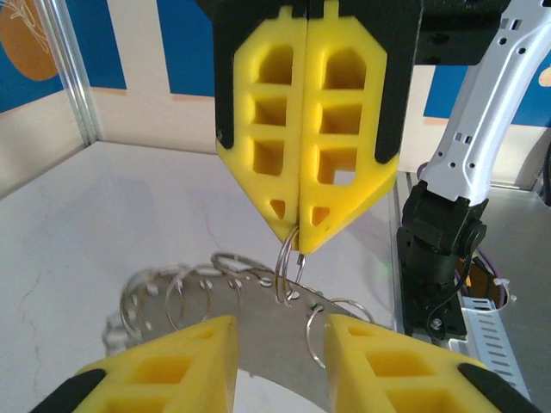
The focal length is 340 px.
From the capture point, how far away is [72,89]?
787 millimetres

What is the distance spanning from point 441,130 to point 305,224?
26.30 inches

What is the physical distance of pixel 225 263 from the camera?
0.496m

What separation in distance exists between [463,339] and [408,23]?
1.376ft

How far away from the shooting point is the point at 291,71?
0.092m

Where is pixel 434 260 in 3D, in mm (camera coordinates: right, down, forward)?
(193, 66, 411)

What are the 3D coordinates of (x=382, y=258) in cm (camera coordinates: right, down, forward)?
(16.0, 7.9, 50.7)

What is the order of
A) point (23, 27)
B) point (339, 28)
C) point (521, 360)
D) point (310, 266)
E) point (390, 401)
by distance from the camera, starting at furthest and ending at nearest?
point (23, 27) → point (310, 266) → point (521, 360) → point (339, 28) → point (390, 401)

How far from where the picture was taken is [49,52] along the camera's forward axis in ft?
2.388

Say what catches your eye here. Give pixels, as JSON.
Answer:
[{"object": "ring", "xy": [288, 272]}]

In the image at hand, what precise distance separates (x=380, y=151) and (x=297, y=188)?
0.078 feet

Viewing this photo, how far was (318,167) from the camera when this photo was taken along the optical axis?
0.092 m

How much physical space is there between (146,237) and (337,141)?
512 mm

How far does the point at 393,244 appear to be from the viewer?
532 mm

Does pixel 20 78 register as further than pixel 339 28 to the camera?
Yes

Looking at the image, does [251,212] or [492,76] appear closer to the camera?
[492,76]

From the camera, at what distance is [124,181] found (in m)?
0.687

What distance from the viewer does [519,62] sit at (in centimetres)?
30.0
